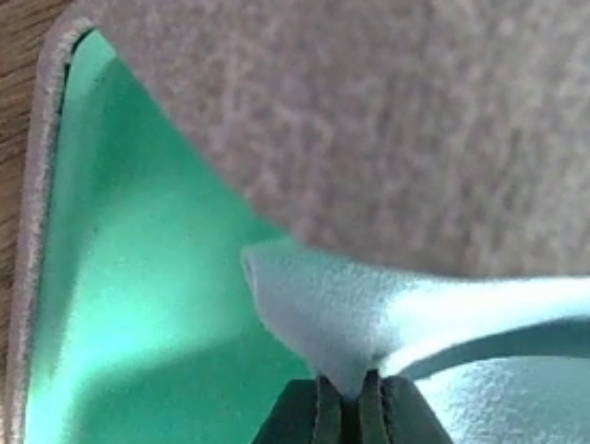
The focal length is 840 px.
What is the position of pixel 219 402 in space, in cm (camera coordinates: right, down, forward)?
(-1.1, 2.7, 13.2)

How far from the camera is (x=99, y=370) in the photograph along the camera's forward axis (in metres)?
0.123

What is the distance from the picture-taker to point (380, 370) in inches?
3.76

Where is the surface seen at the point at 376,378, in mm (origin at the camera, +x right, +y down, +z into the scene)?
(9, 17, 92)

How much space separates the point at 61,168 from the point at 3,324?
2.3cm

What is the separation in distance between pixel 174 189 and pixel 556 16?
0.265ft

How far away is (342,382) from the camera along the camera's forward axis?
0.093 meters

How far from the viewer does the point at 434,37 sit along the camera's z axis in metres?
0.042

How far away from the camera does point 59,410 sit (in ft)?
0.403

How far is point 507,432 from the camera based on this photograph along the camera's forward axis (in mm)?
105

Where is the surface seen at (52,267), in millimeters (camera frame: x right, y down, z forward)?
(-32, 6, 115)

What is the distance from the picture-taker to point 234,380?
0.431 ft

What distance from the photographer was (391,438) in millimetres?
77

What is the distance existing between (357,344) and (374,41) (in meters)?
0.054

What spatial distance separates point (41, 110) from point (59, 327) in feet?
0.099

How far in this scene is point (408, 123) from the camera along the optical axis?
4.4 cm

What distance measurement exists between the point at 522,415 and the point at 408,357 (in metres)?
0.018

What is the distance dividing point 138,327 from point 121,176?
2.2cm
